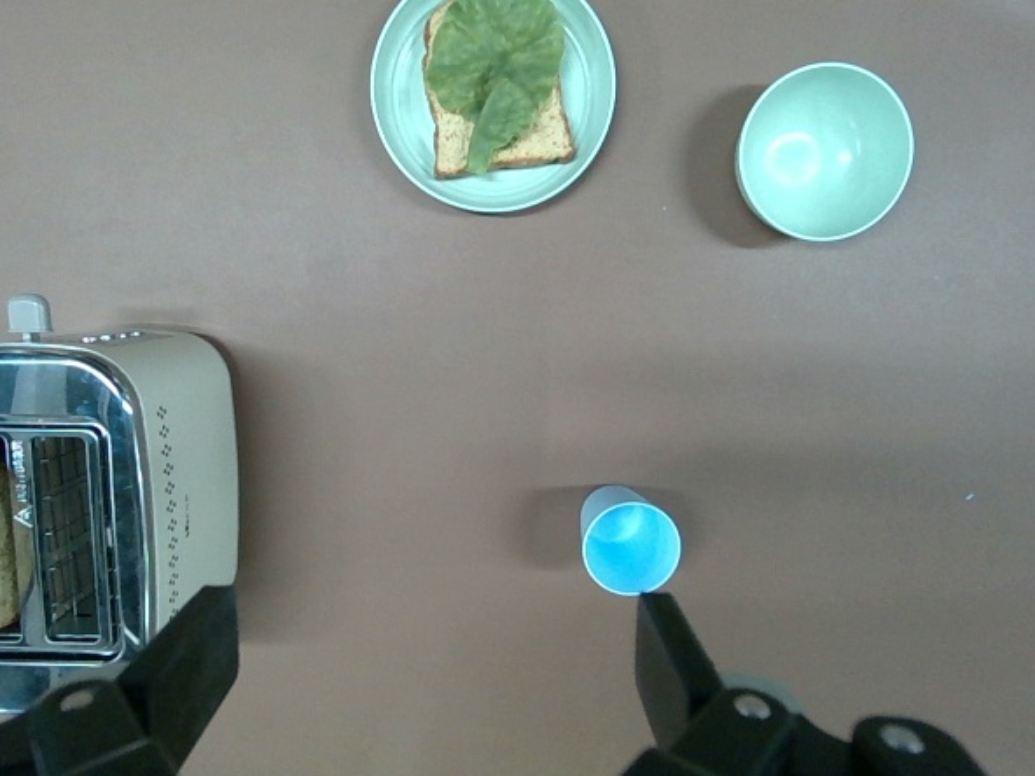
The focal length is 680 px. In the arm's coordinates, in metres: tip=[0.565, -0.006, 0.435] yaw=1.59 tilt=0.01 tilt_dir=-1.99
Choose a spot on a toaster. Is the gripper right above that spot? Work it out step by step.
Toaster: at (189, 453)
Where the gripper would land: (476, 402)
Offset right in the image ≈ -0.209 m
Offset up in the image ≈ -0.020 m
Image right, in the arm's axes = (cos(yaw), sin(yaw)) = (cos(1.59), sin(1.59)) = (-0.019, 1.000)
Image up, in the arm's axes = (-sin(yaw), cos(yaw)) = (-1.000, -0.019)
Move = offset right × image right + offset up × image up = -0.209 × (-0.019, 1.000) + (-0.020) × (-1.000, -0.019) = (0.024, -0.209) m
New position = tip + move = (0.565, -0.006) + (0.024, -0.209) = (0.589, -0.215) m
Distance to move = √(0.024² + (-0.209)²) = 0.210 m
Lined up (within 0.02 m)? 0.210 ≥ 0.02, so no
